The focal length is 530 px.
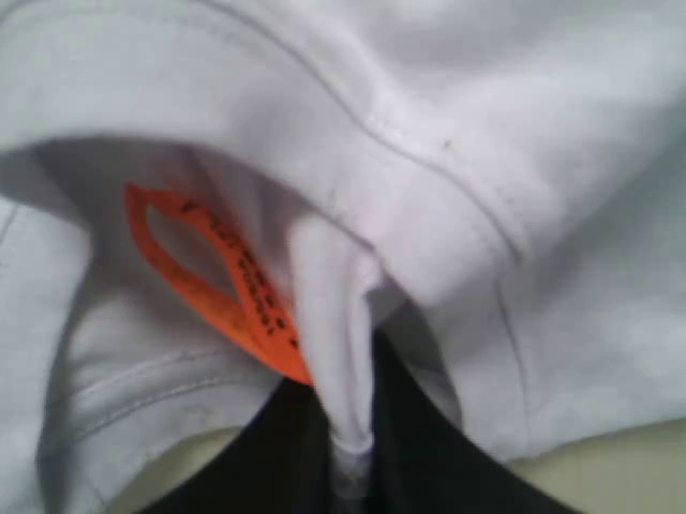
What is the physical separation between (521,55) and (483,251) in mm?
39

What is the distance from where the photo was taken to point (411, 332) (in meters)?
0.116

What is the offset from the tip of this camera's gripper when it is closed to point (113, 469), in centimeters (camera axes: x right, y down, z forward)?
(-5.7, 2.6, 1.0)

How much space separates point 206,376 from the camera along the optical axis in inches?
5.05

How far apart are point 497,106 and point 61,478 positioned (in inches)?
5.20

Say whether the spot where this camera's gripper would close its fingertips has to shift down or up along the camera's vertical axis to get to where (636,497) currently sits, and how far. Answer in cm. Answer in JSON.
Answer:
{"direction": "down", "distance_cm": 3.7}

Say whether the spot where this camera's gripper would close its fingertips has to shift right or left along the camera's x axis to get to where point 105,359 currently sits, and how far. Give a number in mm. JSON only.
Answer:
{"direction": "left", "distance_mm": 57}

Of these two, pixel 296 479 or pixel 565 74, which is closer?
pixel 296 479

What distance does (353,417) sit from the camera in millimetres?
88

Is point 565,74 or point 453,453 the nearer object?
point 453,453

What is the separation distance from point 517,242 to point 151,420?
0.312 ft

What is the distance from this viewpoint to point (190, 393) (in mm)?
128

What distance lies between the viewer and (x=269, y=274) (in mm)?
110

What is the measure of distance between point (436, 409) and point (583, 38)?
0.075 meters

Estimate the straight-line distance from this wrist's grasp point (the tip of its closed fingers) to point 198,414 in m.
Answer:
0.039

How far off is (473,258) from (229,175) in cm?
5.3

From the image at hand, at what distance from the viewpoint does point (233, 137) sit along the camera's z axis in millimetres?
99

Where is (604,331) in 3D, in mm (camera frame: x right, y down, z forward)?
(58, 22, 118)

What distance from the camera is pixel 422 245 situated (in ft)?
0.349

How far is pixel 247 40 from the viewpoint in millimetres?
99

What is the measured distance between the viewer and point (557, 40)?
0.103 meters

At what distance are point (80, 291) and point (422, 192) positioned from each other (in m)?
0.079

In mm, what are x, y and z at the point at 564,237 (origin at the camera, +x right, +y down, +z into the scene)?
(48, 1, 114)

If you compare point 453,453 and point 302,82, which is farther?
point 302,82

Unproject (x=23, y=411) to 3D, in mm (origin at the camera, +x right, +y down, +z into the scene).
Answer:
(-73, 41, 122)
